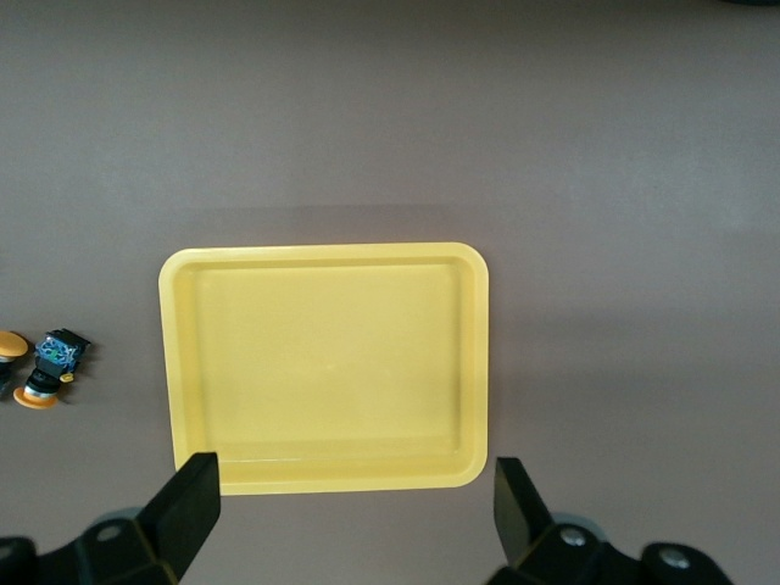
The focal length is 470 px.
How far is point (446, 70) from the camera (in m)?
0.479
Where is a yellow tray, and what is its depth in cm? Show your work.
Position in the image: (326, 366)
Edge pixels: (167, 373), (486, 364)
Span in pixels = √((486 − 167)² + (373 − 364)²) = 319 px
Real span ≈ 32.9 cm
Depth = focal length × real span / span in pixels = 470 × 32.9 / 319 = 48.5 cm
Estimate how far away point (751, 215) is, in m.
0.506
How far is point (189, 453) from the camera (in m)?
0.499
